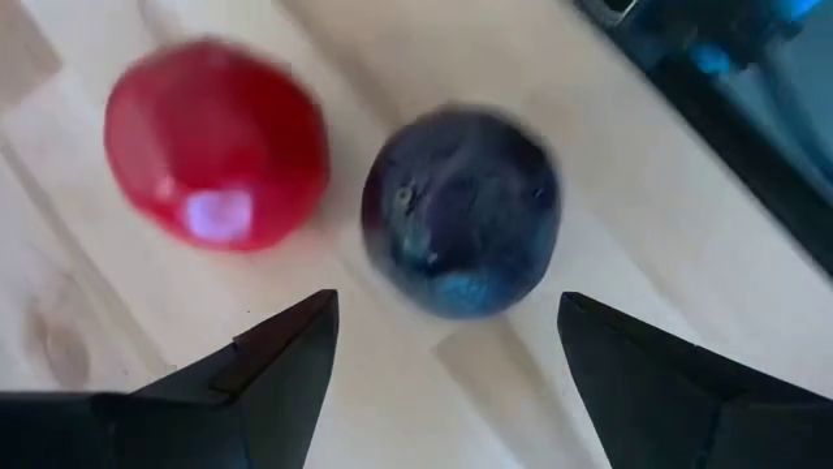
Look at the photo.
> From the camera's view, which of the two is not the rightmost: the red fruit @ (214, 143) or the dark purple plum?
the red fruit
> If you numbered the red fruit @ (214, 143) and the dark purple plum from right to left, which would get number 1: the red fruit @ (214, 143) or the dark purple plum?
the dark purple plum
